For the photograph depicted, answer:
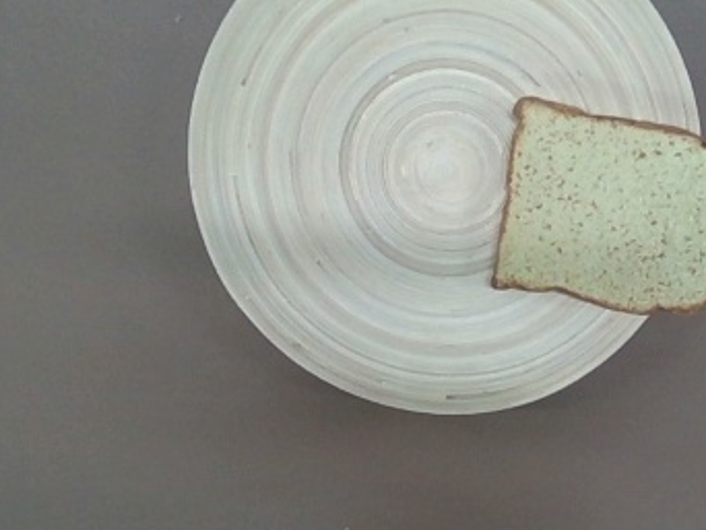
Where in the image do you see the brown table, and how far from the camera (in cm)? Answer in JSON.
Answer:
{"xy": [15, 518], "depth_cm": 61.8}

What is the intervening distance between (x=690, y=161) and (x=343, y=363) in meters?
0.244

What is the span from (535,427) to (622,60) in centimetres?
25.2

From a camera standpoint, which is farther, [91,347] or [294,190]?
[91,347]

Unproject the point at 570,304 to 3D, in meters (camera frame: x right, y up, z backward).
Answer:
(0.138, -0.024, -0.492)

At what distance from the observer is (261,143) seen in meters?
0.502

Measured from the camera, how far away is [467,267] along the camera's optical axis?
0.514 metres

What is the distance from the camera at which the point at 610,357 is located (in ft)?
1.732

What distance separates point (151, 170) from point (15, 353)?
0.541 ft

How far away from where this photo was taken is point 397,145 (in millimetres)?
506

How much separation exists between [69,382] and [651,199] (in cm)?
41.0

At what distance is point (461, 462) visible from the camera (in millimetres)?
561

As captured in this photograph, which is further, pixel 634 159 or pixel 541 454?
pixel 541 454

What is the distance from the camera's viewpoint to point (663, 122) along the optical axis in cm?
45.1

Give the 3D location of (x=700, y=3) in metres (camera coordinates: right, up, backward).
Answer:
(0.208, 0.157, -0.467)

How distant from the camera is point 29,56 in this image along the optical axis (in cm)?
53.1

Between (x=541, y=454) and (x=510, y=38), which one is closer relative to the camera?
(x=510, y=38)

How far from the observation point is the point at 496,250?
1.667 feet
